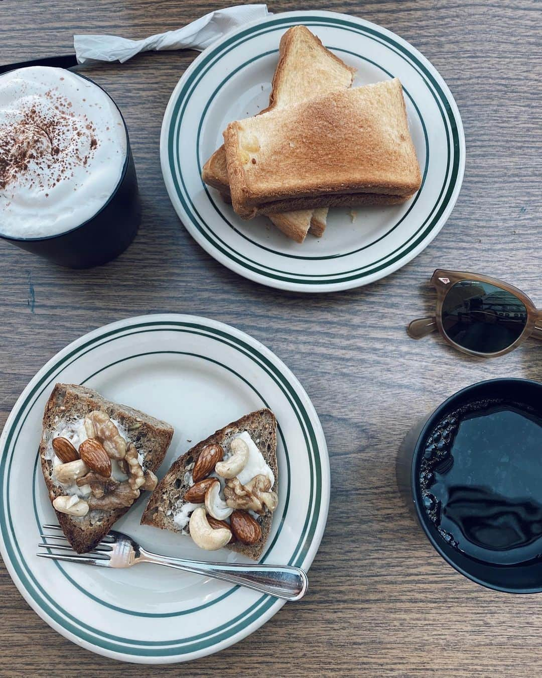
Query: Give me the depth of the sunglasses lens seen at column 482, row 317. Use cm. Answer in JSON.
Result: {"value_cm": 46.2}
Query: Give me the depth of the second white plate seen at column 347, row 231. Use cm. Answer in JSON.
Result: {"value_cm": 46.5}
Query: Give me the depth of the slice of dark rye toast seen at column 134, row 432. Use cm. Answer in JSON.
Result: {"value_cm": 42.7}
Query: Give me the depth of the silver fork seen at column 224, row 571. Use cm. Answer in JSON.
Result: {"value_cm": 42.0}
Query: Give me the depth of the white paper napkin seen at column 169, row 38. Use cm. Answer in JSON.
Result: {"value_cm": 47.2}
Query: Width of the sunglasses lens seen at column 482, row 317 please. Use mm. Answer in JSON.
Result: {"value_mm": 50}
